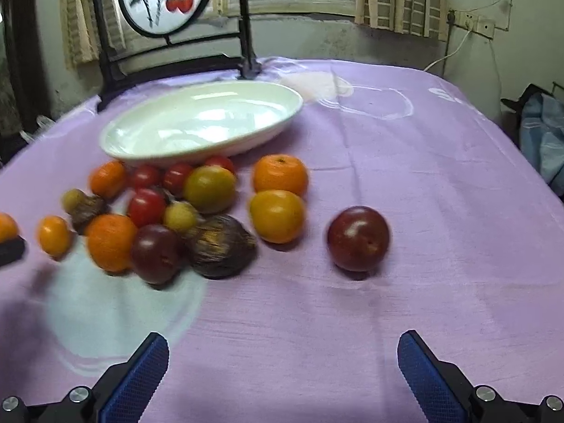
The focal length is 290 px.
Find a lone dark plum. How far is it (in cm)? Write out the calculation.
Position in the image: (358, 238)
Edge pixels: (339, 269), (375, 210)
Size in pixels = sqrt((375 - 339)^2 + (269 - 210)^2) = 69 px
True size: about 4.2 cm
Depth = focal length * true size / size in pixels = 290 * 4.2 / 69 = 17.7 cm
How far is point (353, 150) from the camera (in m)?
0.28
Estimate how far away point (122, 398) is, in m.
0.07
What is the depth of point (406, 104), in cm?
36.6
